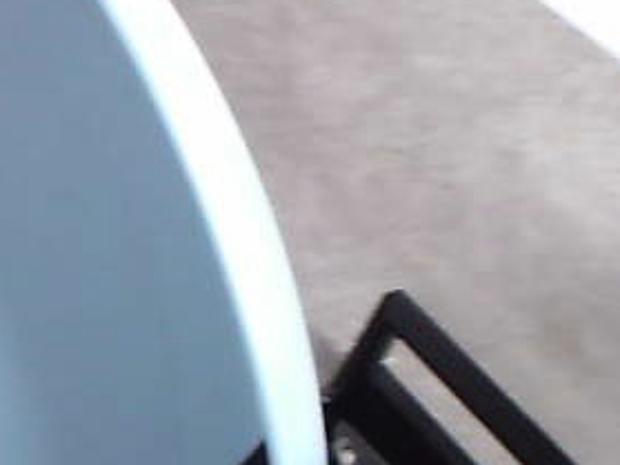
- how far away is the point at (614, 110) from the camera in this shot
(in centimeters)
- 89.3 centimeters
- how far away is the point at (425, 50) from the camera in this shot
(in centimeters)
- 85.9 centimeters
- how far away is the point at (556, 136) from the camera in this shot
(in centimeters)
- 81.6 centimeters
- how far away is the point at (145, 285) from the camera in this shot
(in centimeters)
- 14.5 centimeters
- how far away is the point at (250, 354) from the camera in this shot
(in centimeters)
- 10.3 centimeters
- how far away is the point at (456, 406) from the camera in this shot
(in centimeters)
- 53.4 centimeters
